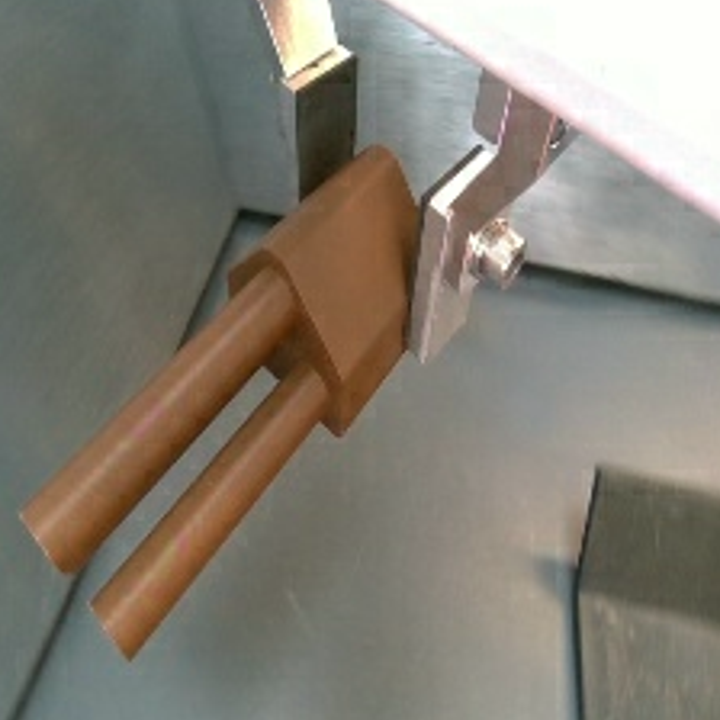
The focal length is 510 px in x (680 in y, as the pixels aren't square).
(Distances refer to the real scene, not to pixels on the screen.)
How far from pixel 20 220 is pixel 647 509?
10.99 inches

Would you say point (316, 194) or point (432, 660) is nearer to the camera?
point (316, 194)

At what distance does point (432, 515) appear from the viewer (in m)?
0.232

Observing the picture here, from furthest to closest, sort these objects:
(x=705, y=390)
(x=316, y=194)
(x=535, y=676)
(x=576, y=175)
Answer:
(x=576, y=175)
(x=705, y=390)
(x=535, y=676)
(x=316, y=194)

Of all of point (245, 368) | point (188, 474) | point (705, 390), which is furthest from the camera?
point (705, 390)

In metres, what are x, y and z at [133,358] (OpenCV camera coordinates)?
(-0.112, -0.001, 0.244)

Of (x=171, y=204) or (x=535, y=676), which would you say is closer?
(x=535, y=676)

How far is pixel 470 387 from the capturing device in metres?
0.270

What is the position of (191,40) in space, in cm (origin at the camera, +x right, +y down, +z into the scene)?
(-10.8, -15.4, 31.8)

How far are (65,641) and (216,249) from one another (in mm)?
175

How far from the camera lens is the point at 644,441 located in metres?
0.257

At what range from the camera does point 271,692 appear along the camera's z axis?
19.2 cm

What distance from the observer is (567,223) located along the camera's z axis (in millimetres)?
300

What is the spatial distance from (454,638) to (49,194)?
0.765ft

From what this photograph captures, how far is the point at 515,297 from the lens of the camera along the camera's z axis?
0.997 feet

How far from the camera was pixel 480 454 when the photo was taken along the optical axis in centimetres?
24.9

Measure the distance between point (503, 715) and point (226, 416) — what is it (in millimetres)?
160

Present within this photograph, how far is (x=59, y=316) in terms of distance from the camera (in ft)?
0.720

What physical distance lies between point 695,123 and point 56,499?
0.103 m

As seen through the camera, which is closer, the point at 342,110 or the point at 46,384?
the point at 342,110

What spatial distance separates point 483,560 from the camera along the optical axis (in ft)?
0.730

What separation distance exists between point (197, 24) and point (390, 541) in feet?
0.878

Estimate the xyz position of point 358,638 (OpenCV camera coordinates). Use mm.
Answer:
(-1, 85, 204)
